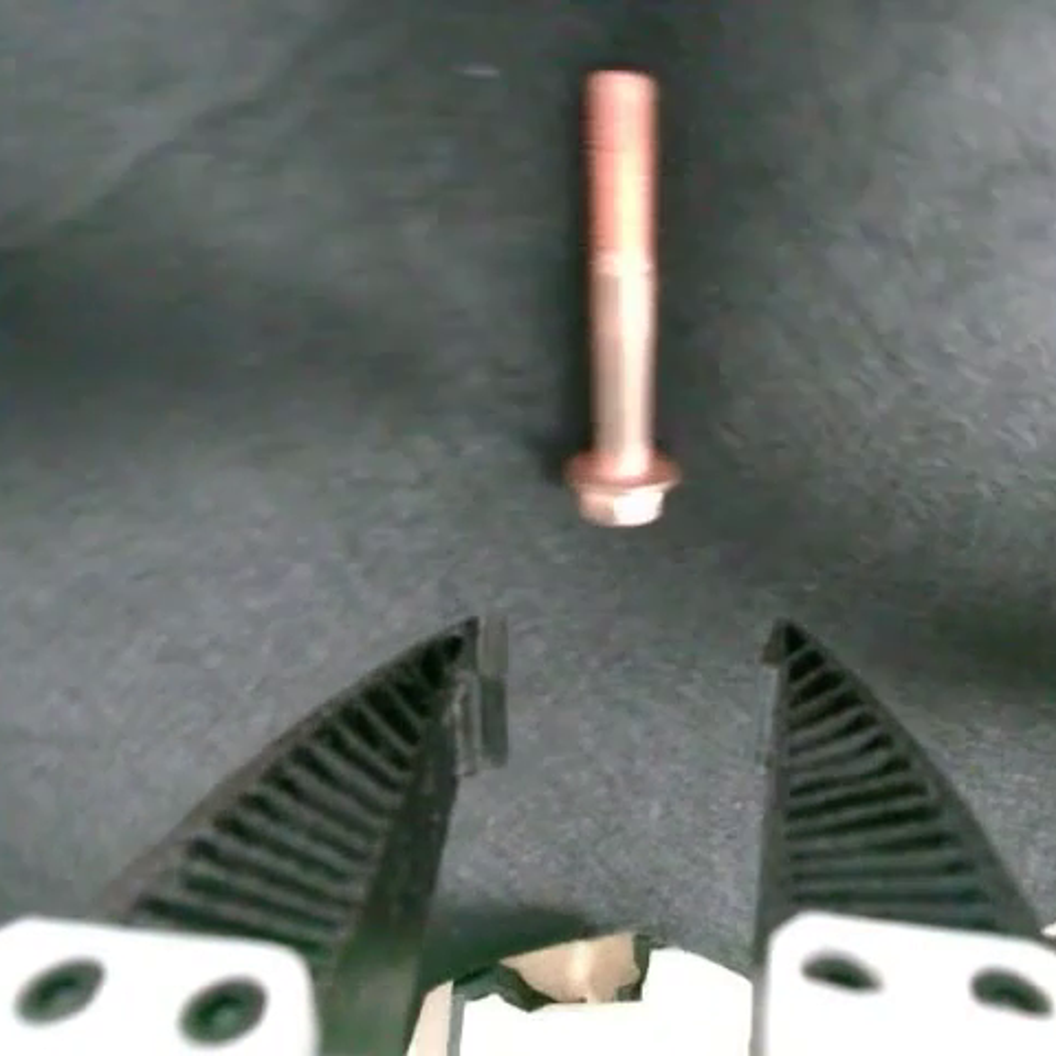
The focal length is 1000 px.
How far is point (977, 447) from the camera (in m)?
0.18
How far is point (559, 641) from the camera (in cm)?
20.6
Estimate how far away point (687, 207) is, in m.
0.16
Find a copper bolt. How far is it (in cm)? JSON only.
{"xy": [623, 298], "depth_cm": 15.9}
